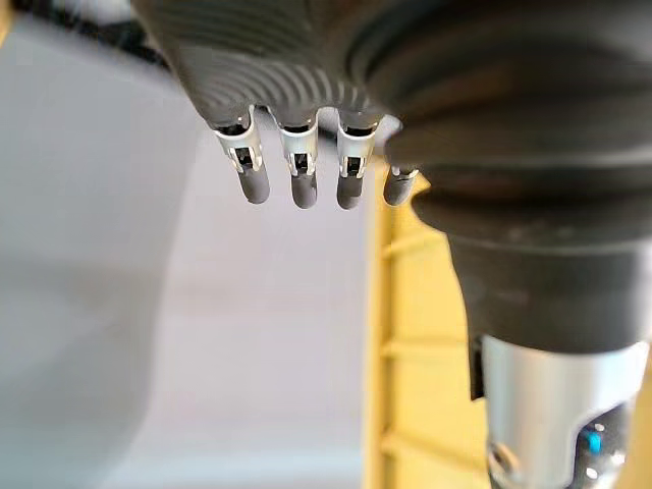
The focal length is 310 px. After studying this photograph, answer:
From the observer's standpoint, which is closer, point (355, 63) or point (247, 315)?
point (355, 63)

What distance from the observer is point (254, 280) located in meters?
0.686

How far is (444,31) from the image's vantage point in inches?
1.82

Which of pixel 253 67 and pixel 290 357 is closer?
pixel 253 67

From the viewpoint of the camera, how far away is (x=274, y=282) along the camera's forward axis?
708 mm

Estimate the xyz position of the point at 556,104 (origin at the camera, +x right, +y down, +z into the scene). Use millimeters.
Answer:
(32, -22, 44)

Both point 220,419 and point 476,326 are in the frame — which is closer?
point 476,326

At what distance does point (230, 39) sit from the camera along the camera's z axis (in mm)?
60

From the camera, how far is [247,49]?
63 mm

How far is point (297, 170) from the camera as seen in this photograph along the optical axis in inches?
7.12

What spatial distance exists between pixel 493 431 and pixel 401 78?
83 mm

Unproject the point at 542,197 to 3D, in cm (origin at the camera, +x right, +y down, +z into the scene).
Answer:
(3.5, -1.0, 5.2)

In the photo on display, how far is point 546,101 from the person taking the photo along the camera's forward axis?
45 millimetres

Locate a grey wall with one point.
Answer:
(154, 307)

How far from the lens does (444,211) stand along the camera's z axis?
6.4cm

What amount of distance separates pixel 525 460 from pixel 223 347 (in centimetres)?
64.4

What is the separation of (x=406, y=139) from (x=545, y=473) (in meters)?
0.080
